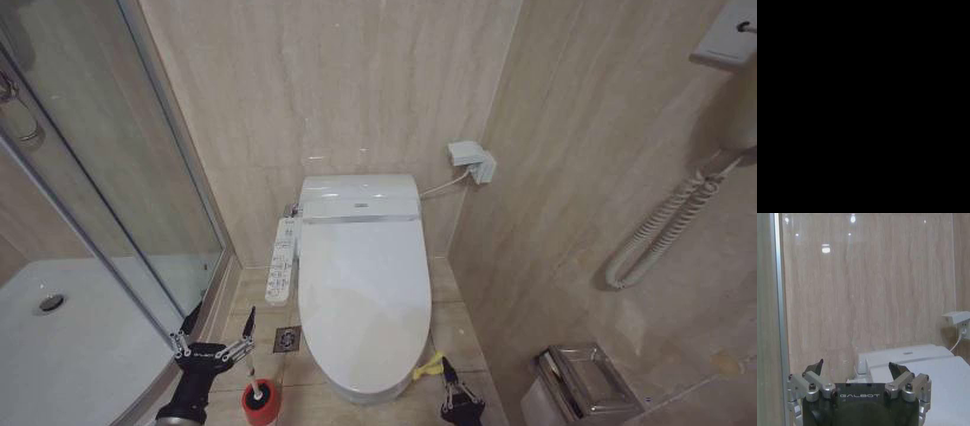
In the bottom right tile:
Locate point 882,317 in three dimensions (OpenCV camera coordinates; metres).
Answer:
(0.112, -0.011, 0.911)

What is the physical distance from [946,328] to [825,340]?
31.07 inches

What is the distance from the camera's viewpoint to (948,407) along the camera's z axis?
0.44 m

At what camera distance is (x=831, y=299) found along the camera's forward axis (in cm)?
84.8

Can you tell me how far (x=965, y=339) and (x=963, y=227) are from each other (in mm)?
507

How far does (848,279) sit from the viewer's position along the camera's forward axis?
867mm

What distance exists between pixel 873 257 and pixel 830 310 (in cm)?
35.5

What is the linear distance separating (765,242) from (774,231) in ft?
0.21

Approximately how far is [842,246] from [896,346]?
567 mm

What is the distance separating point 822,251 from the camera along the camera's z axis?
828 mm

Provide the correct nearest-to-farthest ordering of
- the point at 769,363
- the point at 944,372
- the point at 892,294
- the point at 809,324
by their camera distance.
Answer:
the point at 944,372 → the point at 769,363 → the point at 809,324 → the point at 892,294

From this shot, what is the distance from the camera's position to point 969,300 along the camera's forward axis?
3.018ft

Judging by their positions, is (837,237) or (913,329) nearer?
(837,237)

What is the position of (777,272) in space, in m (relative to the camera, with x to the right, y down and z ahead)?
(-0.465, -0.192, 0.737)

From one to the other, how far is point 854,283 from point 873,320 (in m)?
0.20

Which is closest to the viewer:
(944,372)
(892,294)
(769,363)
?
(944,372)

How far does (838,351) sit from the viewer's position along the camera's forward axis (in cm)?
84.4

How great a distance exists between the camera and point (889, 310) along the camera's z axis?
3.020 feet

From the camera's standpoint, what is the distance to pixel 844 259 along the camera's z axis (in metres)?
0.86

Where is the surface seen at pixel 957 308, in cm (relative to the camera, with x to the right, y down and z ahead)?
(61.2, -5.3, 100.5)

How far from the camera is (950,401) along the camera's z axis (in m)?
0.46

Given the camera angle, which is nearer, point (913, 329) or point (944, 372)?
point (944, 372)
